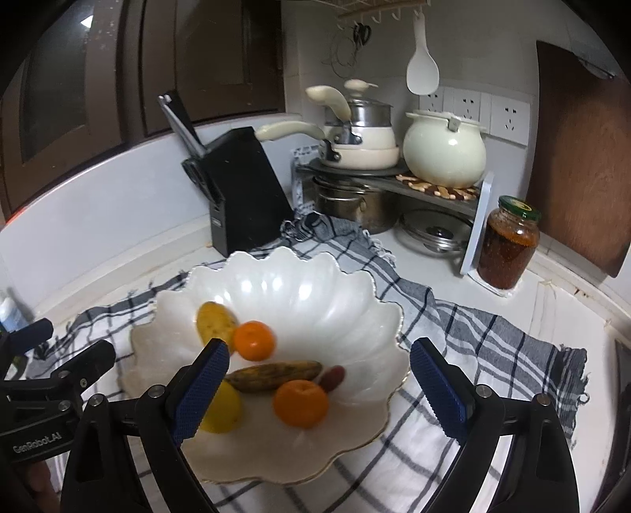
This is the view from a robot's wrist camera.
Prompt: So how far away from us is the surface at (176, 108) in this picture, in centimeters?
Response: I'd estimate 25.0 centimeters.

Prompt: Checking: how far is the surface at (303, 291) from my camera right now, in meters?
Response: Close to 0.319 meters.

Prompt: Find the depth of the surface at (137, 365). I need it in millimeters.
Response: The camera is 183 millimeters from the surface at (137, 365).

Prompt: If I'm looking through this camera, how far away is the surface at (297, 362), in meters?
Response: I'd estimate 0.227 meters.

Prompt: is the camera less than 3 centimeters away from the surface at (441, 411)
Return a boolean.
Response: False

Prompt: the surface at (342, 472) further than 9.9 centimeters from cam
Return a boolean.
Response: True

